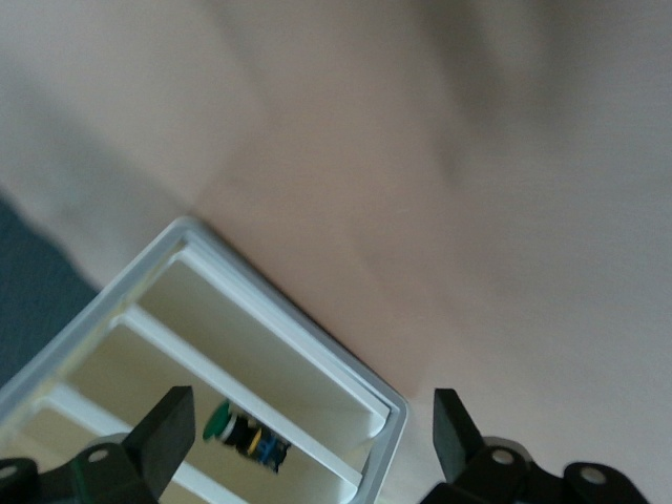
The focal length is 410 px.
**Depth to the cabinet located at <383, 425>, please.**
39.0 cm

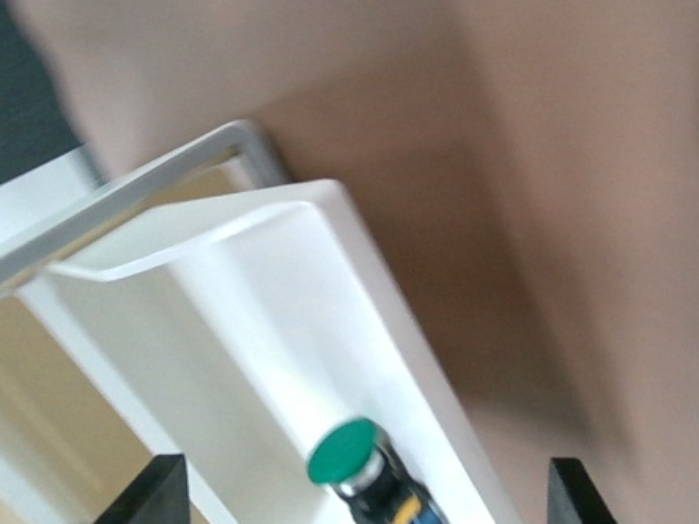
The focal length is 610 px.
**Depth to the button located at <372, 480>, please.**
30.2 cm

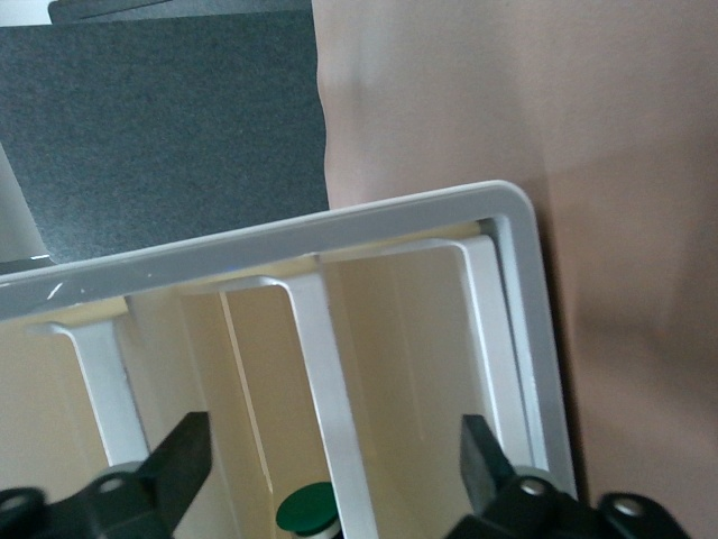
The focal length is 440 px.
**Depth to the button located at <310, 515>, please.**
23.6 cm

